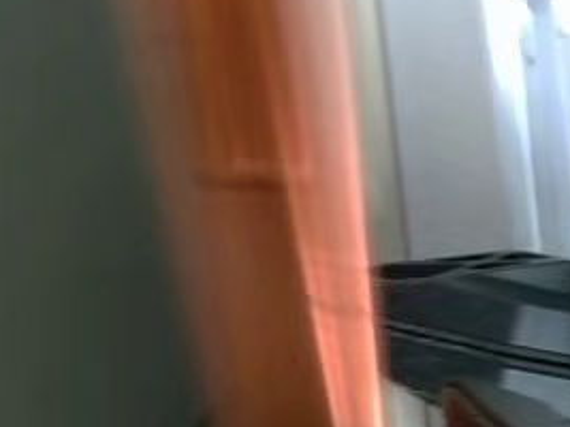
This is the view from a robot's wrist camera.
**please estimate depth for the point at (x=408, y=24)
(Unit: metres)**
0.184 m, roughly.

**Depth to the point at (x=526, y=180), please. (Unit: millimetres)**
Its depth is about 184 mm.

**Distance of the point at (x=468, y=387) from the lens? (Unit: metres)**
About 0.090 m.

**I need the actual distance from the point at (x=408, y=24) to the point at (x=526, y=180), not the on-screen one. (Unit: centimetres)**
About 4.2 cm.

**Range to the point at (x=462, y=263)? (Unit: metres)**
It's 0.131 m away.

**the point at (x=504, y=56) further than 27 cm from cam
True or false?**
false

